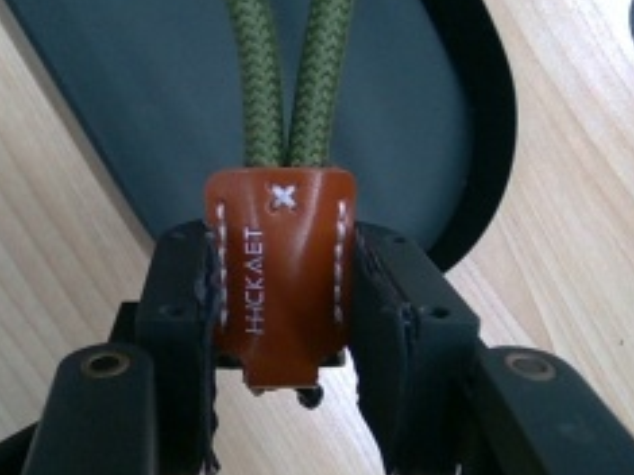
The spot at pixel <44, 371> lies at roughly 222 millimeters from the camera.
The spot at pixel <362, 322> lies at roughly 93 millimeters from the camera.
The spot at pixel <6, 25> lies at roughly 215 millimeters from the camera.
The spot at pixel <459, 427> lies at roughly 80 millimeters from the camera.
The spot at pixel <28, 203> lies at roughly 219 millimeters from the camera.
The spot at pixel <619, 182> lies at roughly 284 millimeters from the camera.
